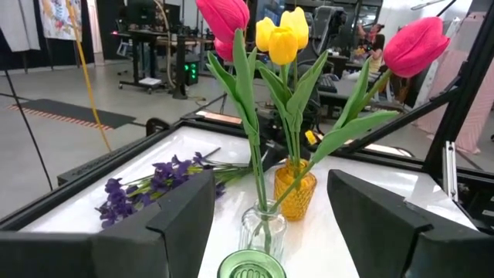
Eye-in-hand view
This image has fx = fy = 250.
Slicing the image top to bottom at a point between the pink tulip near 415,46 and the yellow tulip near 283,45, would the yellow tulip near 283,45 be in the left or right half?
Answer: left
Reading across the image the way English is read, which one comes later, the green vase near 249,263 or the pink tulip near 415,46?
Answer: the pink tulip
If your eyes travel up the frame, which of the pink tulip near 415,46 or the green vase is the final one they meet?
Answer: the pink tulip
